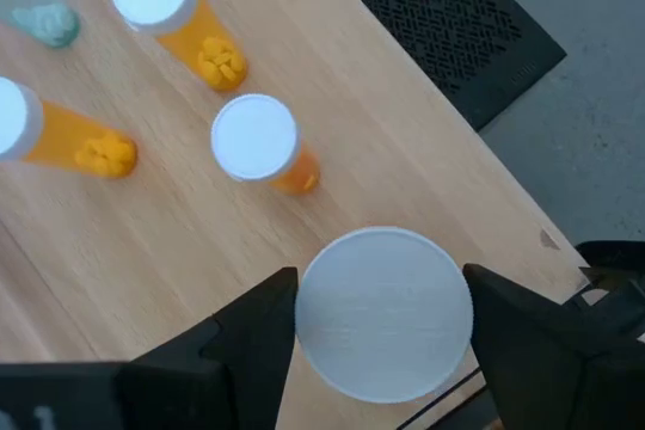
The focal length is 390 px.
Question: If the jaws kept going straight ahead, would they pass within 20 millimeters of the small orange bottle near (x=260, y=151)? (yes/no)
Answer: No.

Question: Which one is less far from the gripper tips: the white cap near (x=385, y=315) or the translucent orange bottle near (x=13, y=126)?
Answer: white cap

Question: fingertips to the small orange bottle near (x=260, y=151), forward component along the tool axis only? Report lengths in millimetres. Digits only.
Answer: 20

